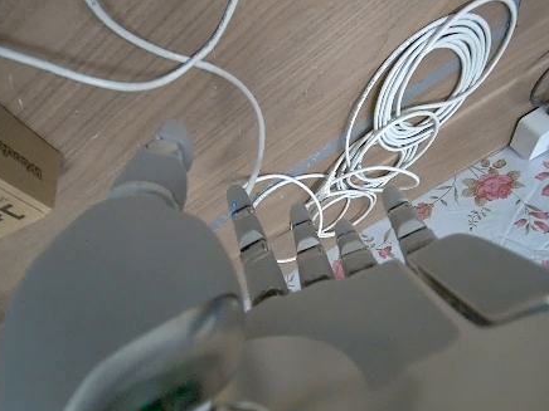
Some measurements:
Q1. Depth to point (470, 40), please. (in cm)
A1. About 31.5 centimetres.

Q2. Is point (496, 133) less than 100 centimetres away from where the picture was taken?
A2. yep

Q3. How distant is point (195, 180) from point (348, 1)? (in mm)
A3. Around 231 millimetres, point to point.

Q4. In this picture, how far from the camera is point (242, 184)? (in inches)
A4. Looks like 14.6 inches.

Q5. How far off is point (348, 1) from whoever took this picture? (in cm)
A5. 25.2 centimetres, roughly.

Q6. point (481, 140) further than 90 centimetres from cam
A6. nope

